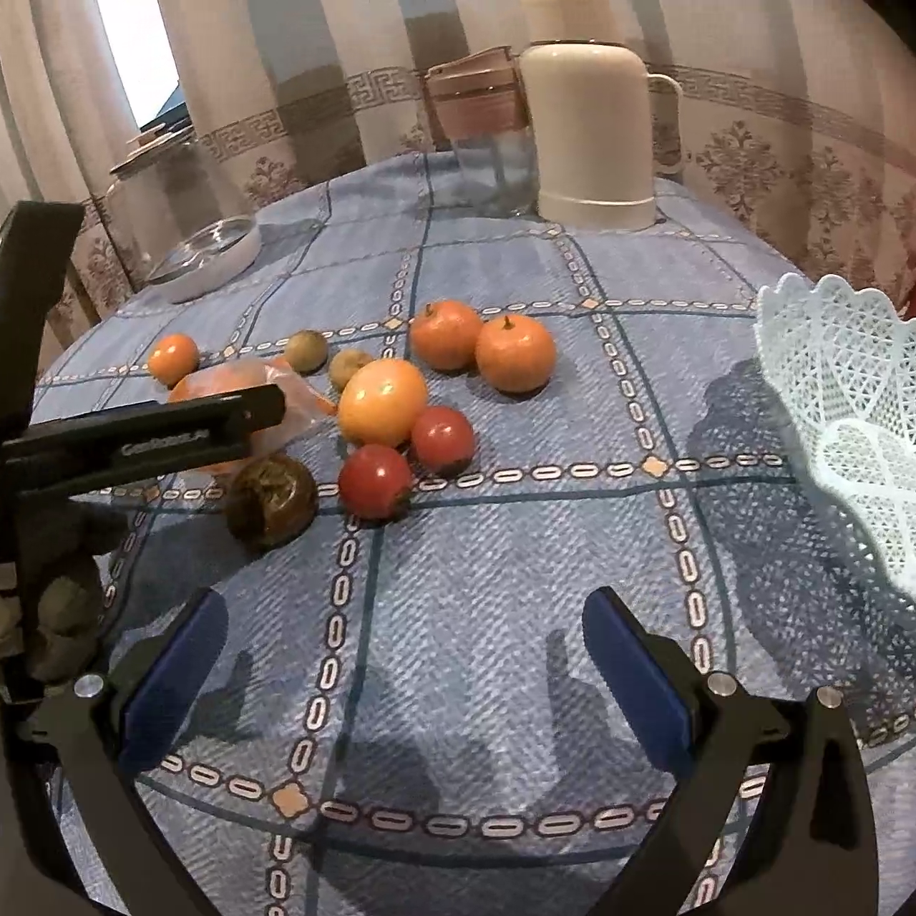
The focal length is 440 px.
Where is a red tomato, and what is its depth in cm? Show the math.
Position in the image: (374, 479)
Opposite edges: (375, 444), (375, 519)
Span in the image = 519 - 444 = 75 px
True span ≈ 2.9 cm
Depth = focal length · true span / span in the image = 440 · 2.9 / 75 = 17.0 cm
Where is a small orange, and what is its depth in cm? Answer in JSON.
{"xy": [175, 356], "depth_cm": 28.8}
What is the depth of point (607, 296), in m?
0.243
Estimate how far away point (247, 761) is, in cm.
11.8
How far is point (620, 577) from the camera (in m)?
0.136
